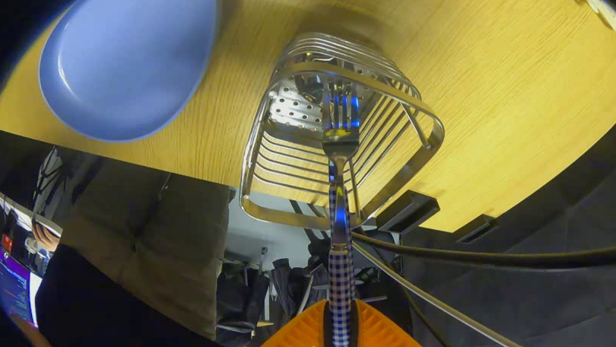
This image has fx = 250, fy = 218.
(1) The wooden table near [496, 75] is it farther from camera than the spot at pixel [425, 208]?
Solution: No
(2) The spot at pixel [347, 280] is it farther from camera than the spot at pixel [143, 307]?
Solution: No
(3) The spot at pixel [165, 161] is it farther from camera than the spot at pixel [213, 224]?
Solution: No
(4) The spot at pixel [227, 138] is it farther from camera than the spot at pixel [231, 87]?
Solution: Yes
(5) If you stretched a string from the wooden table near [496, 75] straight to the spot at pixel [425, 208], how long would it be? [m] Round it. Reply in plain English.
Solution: ~0.22 meters
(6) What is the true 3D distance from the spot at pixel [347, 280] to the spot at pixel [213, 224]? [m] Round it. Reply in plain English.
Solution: About 0.44 meters.
